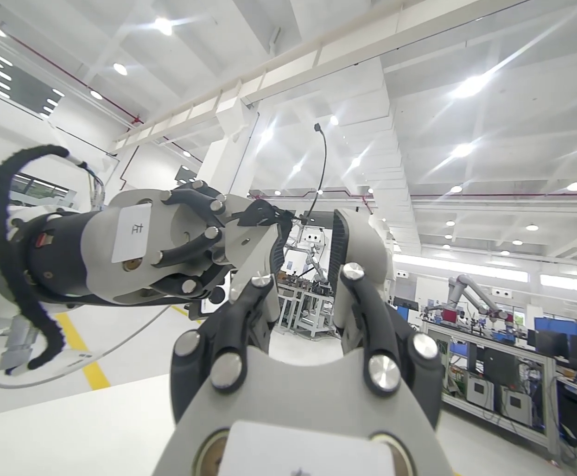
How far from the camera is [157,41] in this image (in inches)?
170.63

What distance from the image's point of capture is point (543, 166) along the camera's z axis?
355.6 centimetres

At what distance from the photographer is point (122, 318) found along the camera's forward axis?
2.71 m

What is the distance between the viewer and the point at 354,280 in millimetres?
81

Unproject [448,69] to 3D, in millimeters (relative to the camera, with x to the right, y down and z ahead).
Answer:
(2599, -2726, 2942)

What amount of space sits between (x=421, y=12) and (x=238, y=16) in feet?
10.13

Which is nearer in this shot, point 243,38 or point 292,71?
point 292,71

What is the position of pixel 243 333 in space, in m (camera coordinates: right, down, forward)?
(-0.014, 0.031, 0.072)

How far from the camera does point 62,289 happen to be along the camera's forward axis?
138 millimetres

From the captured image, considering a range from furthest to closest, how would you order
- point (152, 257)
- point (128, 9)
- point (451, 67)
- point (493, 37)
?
point (128, 9), point (451, 67), point (493, 37), point (152, 257)

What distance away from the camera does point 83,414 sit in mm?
474

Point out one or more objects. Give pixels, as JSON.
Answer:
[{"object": "tie", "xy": [324, 167]}]

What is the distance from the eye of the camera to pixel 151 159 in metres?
6.72

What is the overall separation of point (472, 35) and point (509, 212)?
167.90 inches

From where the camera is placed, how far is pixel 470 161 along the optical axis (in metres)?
4.04

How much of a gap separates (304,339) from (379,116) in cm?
437.7

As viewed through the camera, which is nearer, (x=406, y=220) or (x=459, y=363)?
(x=459, y=363)

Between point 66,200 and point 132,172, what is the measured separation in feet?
5.73
